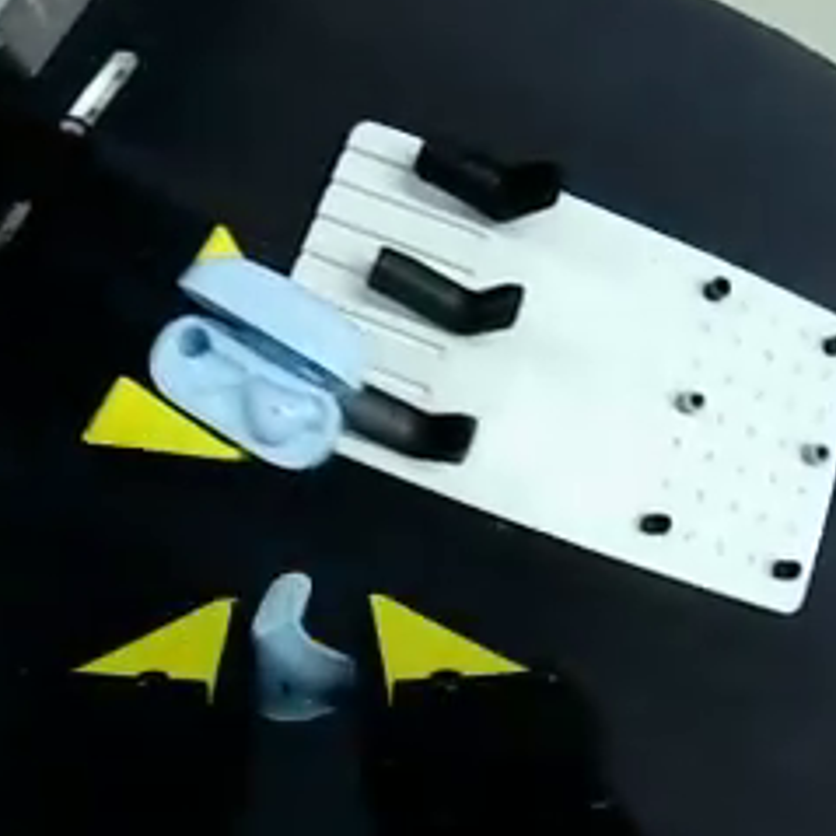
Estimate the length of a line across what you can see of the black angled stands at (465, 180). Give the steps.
Physical span ≈ 6.5 cm
Endpoints: (415, 170), (555, 198)
Apparent span = √((555 − 415)² + (198 − 170)²) = 143 px
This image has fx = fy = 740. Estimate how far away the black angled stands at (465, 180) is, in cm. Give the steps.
Distance = focal length × physical span ÷ apparent span = 740 × 6.5 ÷ 143 = 33.6 cm
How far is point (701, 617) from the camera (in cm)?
30.3
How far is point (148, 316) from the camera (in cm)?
18.8
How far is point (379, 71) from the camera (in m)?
0.37
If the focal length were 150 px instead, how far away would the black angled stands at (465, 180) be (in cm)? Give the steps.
Distance = focal length × physical span ÷ apparent span = 150 × 6.5 ÷ 143 = 6.8 cm
